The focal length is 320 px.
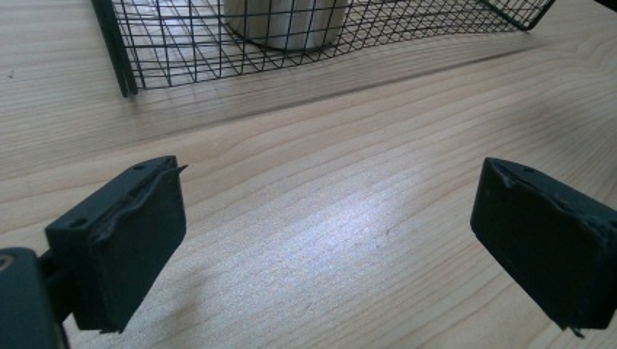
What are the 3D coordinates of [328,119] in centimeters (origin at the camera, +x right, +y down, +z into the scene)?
(1.2, -3.1, 18.2)

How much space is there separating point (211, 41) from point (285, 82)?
5.7cm

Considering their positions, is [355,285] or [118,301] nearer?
[118,301]

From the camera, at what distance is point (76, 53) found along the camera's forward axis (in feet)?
0.584

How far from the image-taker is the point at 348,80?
0.682ft

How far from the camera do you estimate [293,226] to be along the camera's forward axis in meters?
0.137

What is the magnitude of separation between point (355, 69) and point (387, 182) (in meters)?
0.096

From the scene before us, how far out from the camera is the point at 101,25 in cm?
12.8

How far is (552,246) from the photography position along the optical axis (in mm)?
60

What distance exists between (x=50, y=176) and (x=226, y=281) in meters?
0.087

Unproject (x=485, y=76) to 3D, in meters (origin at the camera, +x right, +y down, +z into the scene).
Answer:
(0.139, -0.076, 0.244)

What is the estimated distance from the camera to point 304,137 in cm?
17.0

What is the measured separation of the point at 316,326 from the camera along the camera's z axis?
0.374 ft

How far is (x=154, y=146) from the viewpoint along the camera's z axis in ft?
0.489

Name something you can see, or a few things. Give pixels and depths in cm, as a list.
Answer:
- basket (181,50): 19.5 cm

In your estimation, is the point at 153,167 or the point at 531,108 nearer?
the point at 153,167

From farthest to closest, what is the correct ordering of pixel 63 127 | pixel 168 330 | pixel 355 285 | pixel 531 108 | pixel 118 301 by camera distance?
1. pixel 531 108
2. pixel 63 127
3. pixel 355 285
4. pixel 168 330
5. pixel 118 301

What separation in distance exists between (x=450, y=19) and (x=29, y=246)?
34.4cm
